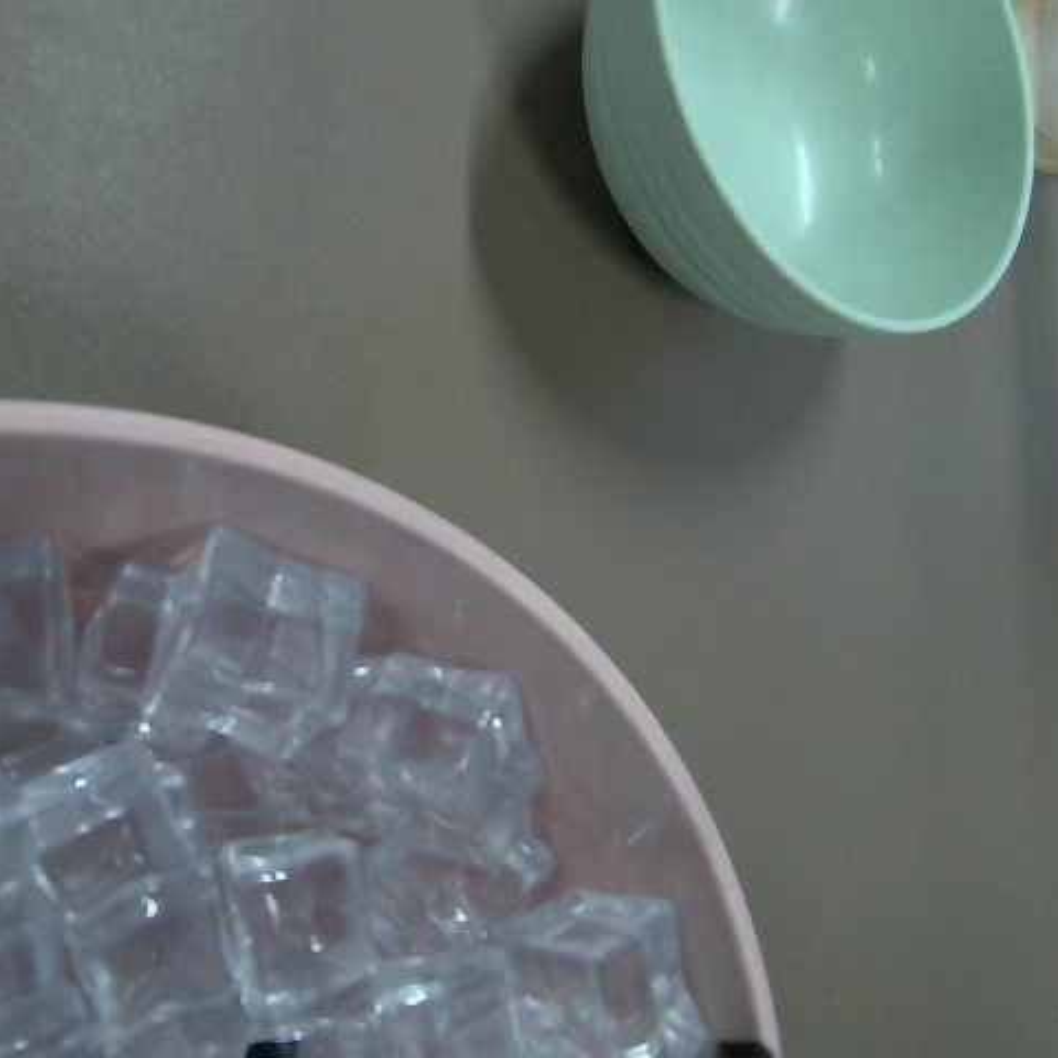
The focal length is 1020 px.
Q1. Which half of a non-mirrored copy of this photo contains the ice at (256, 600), right or left?
A1. Left

Q2. To move the ice farther from the middle of the picture, which way would it have to go, left or right?
A2. Left

